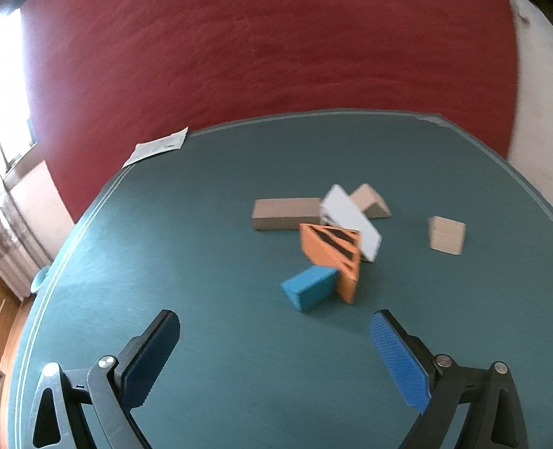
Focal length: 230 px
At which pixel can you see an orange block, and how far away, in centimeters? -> (332, 253), 14.0 centimetres
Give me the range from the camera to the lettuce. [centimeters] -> No lettuce in view, so I can't say.
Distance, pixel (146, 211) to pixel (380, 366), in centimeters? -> It's about 29.5 centimetres.
